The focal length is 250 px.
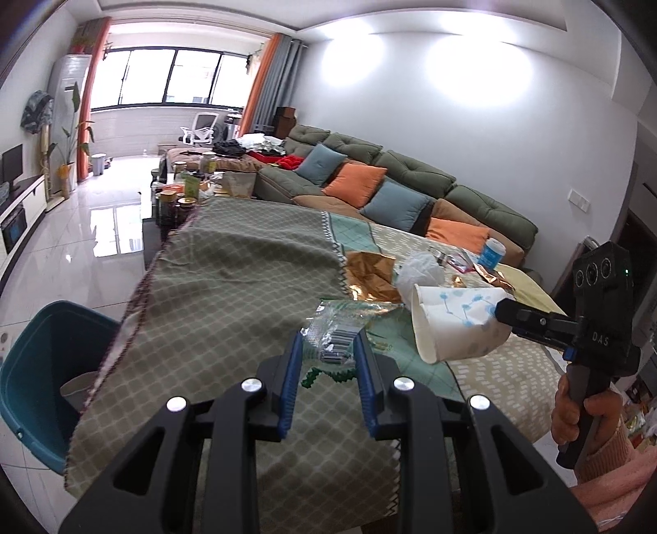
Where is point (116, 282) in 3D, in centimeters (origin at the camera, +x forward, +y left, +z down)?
(104.4, 119.8, 5.9)

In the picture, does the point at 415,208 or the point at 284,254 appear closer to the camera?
the point at 284,254

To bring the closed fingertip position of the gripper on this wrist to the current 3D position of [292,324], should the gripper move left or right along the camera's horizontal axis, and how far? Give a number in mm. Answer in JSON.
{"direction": "left", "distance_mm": 32}

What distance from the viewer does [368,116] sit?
7.378ft

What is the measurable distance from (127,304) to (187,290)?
0.066 meters

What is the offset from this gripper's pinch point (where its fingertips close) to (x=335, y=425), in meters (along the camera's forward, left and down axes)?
(0.025, -0.004, 0.073)

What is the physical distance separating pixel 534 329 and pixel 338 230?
35.3cm

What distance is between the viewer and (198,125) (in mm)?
3036

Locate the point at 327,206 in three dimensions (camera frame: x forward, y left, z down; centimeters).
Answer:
(167.9, 2.0, -45.0)

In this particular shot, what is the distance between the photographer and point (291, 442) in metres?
0.136

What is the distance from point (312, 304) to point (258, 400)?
0.603ft

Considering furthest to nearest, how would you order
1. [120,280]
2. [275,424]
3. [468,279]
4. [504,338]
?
[120,280] → [468,279] → [504,338] → [275,424]

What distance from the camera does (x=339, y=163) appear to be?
2.103 m

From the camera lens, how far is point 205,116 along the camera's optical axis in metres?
3.051

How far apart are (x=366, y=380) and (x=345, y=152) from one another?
94.78 inches

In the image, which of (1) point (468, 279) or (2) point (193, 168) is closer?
(1) point (468, 279)

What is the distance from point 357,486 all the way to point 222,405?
122 millimetres

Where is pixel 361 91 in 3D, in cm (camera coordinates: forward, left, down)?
(225.6, -34.2, -198.7)

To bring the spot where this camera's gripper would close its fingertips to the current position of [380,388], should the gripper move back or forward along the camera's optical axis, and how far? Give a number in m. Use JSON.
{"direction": "back", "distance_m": 0.055}

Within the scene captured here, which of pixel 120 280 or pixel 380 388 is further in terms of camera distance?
pixel 120 280

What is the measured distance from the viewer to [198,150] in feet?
7.513

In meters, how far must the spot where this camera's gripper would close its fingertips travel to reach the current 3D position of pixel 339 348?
0.015

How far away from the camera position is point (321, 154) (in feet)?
7.109

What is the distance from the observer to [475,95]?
4.602 feet

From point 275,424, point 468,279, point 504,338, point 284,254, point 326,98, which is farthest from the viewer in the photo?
point 326,98

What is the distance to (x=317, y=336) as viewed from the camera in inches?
4.82

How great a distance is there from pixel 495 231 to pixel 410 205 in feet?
1.965
